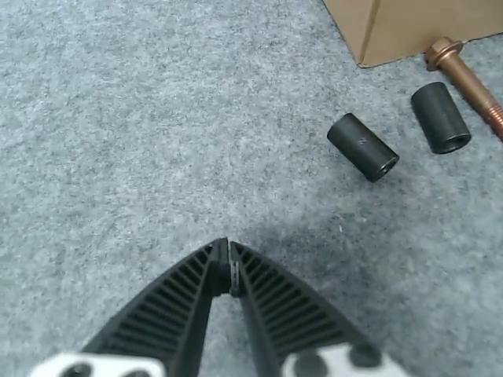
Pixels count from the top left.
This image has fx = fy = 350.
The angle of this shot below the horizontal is 65°.
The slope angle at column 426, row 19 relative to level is 89°.
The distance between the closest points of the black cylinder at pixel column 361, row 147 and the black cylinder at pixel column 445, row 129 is 25 mm.
